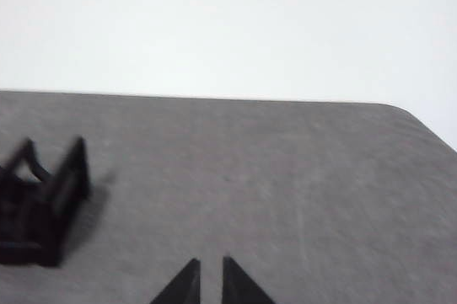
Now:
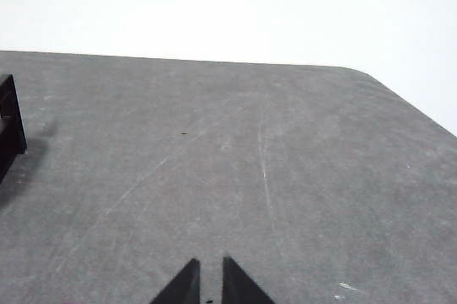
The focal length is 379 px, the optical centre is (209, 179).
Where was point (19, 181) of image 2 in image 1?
[85, 227]
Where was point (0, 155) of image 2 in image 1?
[71, 205]
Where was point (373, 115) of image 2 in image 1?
[411, 159]
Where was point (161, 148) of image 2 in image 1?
[206, 195]
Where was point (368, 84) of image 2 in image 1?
[408, 123]
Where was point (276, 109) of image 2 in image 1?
[314, 153]
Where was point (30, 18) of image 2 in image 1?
[92, 65]
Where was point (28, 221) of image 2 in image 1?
[94, 266]
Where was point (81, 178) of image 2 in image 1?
[137, 225]
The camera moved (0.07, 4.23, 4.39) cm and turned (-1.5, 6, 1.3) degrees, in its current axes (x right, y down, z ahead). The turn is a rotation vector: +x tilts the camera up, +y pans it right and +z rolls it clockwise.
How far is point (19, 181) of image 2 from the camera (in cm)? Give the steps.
In image 1: (85, 227)
Lens distortion: small
With the camera's turn undone = (85, 227) rotated by (1.5, -6, -1.3) degrees = (41, 222)
Disparity in y = 222 - 181 = 41 px
Pixels from centre = 222 - 179 = 43 px
Depth = (focal length * move down - pixels from centre * move ahead) / disparity = (379 * 4.23 - 43 * 4.39) / 41 = (1603.17 - 188.77) / 41 = 1414.4 / 41 = 34.5 cm
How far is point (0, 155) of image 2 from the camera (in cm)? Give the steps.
In image 1: (71, 205)
Lens distortion: small
With the camera's turn undone = (71, 205) rotated by (1.5, -6, -1.3) degrees = (25, 200)
Disparity in y = 200 - 155 = 45 px
Pixels from centre = 200 - 179 = 21 px
Depth = (focal length * move down - pixels from centre * move ahead) / disparity = (379 * 4.23 - 21 * 4.39) / 45 = (1603.17 - 92.19) / 45 = 1510.98 / 45 = 33.6 cm
